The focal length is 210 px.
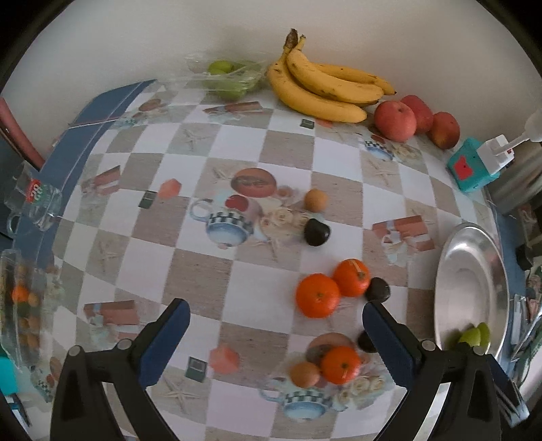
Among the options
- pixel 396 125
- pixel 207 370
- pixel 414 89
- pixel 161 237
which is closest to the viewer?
pixel 207 370

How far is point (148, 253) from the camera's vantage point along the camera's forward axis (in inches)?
7.99

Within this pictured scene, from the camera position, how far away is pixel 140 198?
0.735 ft

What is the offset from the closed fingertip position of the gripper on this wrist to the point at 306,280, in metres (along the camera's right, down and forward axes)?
(0.028, 0.001, 0.049)

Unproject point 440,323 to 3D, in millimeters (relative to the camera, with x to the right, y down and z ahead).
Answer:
(217, 111, 190)

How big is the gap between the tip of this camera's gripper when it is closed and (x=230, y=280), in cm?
8.2

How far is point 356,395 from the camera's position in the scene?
16.3cm

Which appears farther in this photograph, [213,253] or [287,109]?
[287,109]

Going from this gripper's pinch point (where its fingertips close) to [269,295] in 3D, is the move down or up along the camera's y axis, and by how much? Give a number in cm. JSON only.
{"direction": "down", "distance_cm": 2.1}

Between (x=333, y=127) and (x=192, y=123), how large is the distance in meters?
0.217

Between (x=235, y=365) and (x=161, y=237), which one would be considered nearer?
(x=235, y=365)

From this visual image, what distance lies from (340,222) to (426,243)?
5.21 inches

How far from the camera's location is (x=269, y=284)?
0.660 feet

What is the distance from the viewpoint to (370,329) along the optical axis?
0.096 metres

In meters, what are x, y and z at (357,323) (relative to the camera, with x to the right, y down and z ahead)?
(0.087, 0.088, 0.192)

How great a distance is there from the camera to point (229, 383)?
16.4 centimetres

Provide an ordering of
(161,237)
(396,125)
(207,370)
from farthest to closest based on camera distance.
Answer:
(396,125) > (161,237) > (207,370)

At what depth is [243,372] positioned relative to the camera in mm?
170

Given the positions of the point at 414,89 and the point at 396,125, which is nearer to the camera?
the point at 396,125

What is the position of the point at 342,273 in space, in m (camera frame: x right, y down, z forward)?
(0.062, 0.032, 0.183)

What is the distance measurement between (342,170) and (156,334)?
25.9cm

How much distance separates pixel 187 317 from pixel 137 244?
0.160m

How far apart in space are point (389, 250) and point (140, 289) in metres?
0.288

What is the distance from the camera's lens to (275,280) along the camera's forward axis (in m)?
0.203

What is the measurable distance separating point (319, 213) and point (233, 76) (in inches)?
9.78

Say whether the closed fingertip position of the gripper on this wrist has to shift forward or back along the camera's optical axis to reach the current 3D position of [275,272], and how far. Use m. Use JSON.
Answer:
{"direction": "forward", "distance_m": 0.075}

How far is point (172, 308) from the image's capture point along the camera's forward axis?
0.089m
